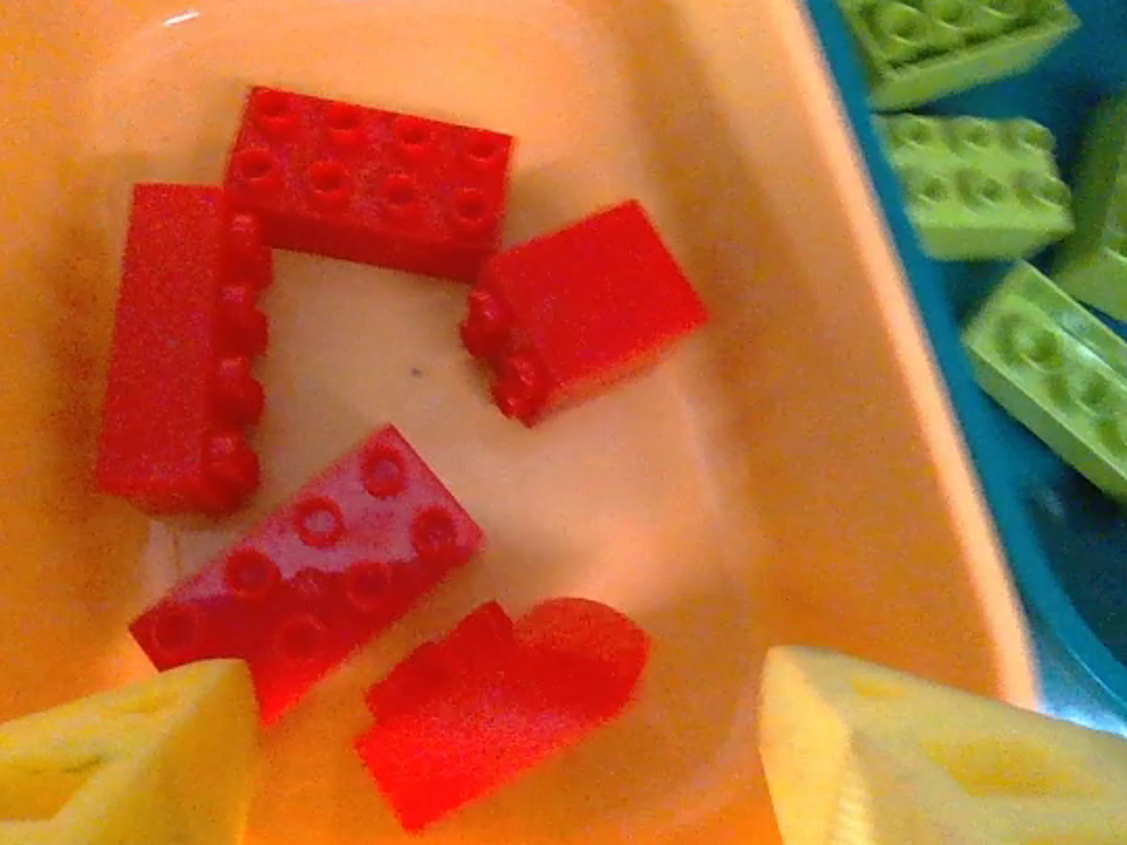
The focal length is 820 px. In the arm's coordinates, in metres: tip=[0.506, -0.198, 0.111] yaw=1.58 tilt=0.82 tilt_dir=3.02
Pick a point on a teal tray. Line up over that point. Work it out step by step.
Teal tray: at (1102, 584)
Going straight down, the gripper lands at: (469, 696)
Error right in the image ≈ 0.156 m
Error up in the image ≈ 0.023 m
Image right, in the arm's axes = (cos(yaw), sin(yaw)) = (cos(1.58), sin(1.58)) = (-0.009, 1.000)
Image up, in the arm's axes = (-sin(yaw), cos(yaw)) = (-1.000, -0.009)
Move = error right · image right + error up · image up = 0.156 · (-0.009, 1.000) + 0.023 · (-1.000, -0.009) = (-0.024, 0.156) m
Target = tip + move = (0.506, -0.198) + (-0.024, 0.156) = (0.482, -0.042) m
Distance to move = √((-0.024)² + 0.156²) = 0.158 m
Already lined up (within 0.02 m)? 0.158 ≥ 0.02, so no
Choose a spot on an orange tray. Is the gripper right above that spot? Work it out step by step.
Orange tray: at (820, 417)
Going straight down, the gripper lands at: (469, 696)
Error right in the image ≈ 0.068 m
Error up in the image ≈ 0.050 m
Image right, in the arm's axes = (cos(yaw), sin(yaw)) = (cos(1.58), sin(1.58)) = (-0.009, 1.000)
Image up, in the arm's axes = (-sin(yaw), cos(yaw)) = (-1.000, -0.009)
Move = error right · image right + error up · image up = 0.068 · (-0.009, 1.000) + 0.050 · (-1.000, -0.009) = (-0.051, 0.068) m
Target = tip + move = (0.506, -0.198) + (-0.051, 0.068) = (0.455, -0.130) m
Distance to move = √((-0.051)² + 0.068²) = 0.085 m
Lined up (within 0.02 m)? 0.085 ≥ 0.02, so no
